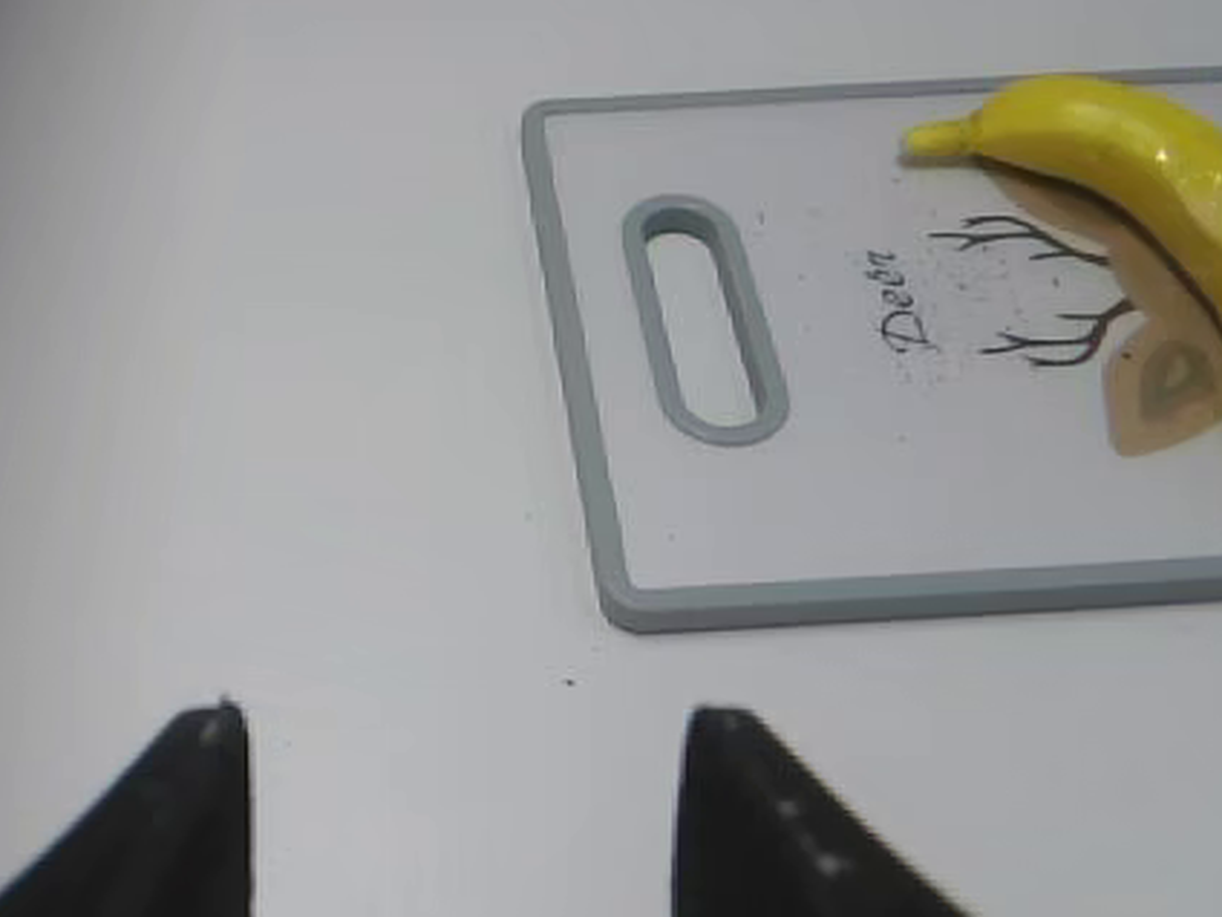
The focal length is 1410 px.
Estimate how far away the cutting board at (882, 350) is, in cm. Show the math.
Real size ≈ 20.9 cm
Opposite edges: (560, 368), (1216, 332)
Apparent size = √((1216 − 560)² + (368 − 332)²) = 657 px
Distance from the camera = focal length × real size ÷ apparent size = 1410 × 20.9 ÷ 657 = 44.9 cm
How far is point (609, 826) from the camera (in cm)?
35.6
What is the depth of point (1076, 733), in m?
0.372
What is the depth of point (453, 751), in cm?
36.9
